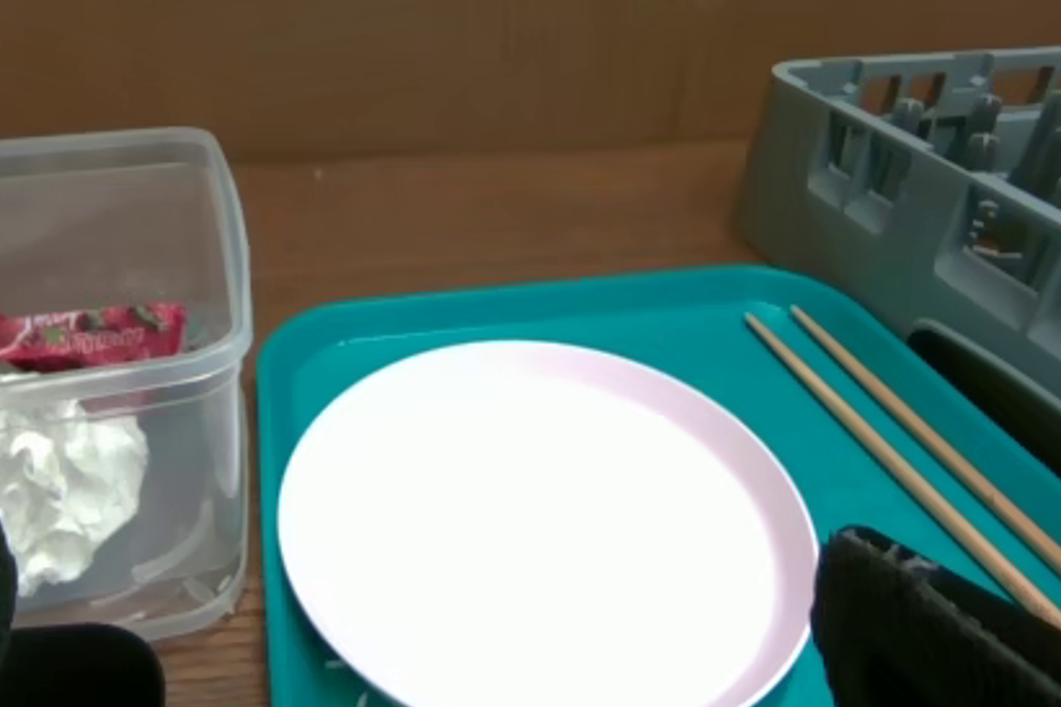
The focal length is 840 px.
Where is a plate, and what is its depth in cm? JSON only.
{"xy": [551, 540], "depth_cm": 30.2}
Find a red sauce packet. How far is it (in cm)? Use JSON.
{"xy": [45, 341], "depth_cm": 34.2}
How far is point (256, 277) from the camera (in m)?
0.474
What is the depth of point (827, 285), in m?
0.449
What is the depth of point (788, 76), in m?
0.481
